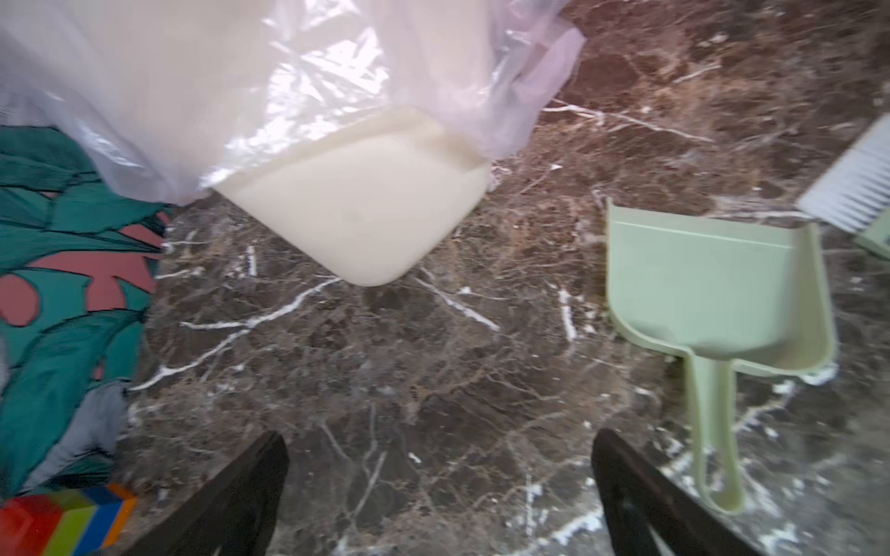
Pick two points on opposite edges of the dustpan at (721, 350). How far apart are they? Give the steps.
True size ≈ 18.5 cm
Endpoints: (720, 509), (722, 220)
Size in the image = √((722 − 720)² + (509 − 220)²) = 289 px
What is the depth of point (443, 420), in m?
0.234
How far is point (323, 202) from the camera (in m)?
0.171
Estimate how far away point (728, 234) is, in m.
0.238
